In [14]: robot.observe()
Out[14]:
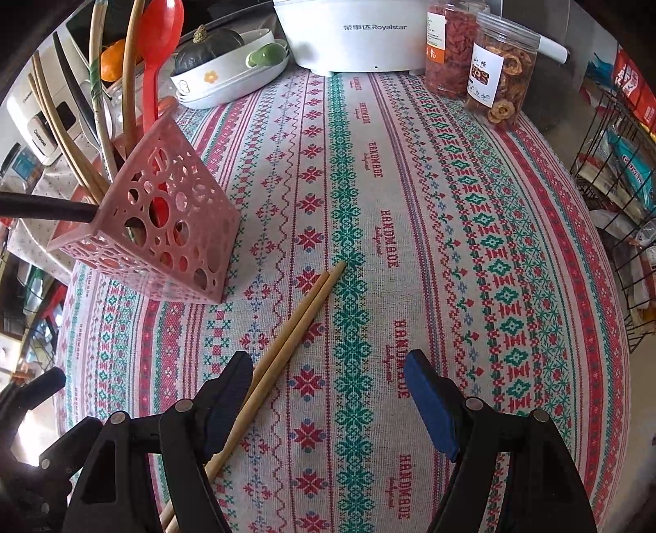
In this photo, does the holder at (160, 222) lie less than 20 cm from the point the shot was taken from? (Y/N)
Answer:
Y
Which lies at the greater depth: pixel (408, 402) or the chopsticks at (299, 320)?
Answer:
the chopsticks at (299, 320)
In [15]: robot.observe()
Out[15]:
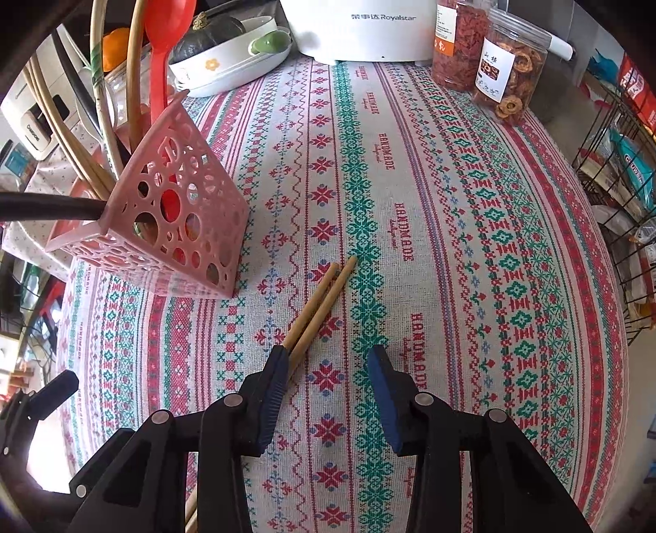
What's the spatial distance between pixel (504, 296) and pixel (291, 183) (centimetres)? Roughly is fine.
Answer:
16 cm
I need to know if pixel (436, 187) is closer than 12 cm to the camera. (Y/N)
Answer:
N
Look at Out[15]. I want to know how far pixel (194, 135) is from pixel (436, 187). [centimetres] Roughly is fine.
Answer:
15 cm
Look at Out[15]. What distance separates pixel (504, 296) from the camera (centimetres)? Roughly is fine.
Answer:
12 cm
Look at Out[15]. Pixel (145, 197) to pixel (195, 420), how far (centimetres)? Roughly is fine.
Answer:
8 cm
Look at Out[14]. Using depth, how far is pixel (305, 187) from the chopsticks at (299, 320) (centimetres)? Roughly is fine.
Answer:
10 cm
